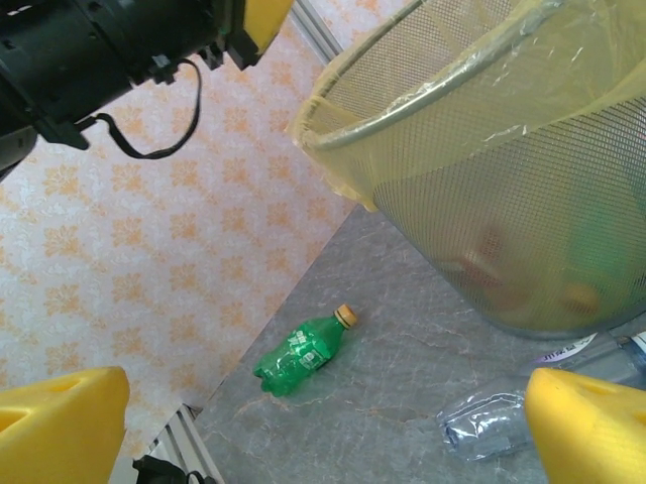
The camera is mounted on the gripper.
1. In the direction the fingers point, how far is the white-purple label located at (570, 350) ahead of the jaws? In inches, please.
6.5 in.
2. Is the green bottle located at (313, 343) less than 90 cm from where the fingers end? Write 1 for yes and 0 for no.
1
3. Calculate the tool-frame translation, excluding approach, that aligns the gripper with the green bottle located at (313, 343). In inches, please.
Left: 0.7 in; down: 11.2 in.
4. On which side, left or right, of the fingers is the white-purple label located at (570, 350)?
Right.
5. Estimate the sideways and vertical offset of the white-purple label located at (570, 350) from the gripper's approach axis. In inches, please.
Right: 7.4 in; down: 5.4 in.
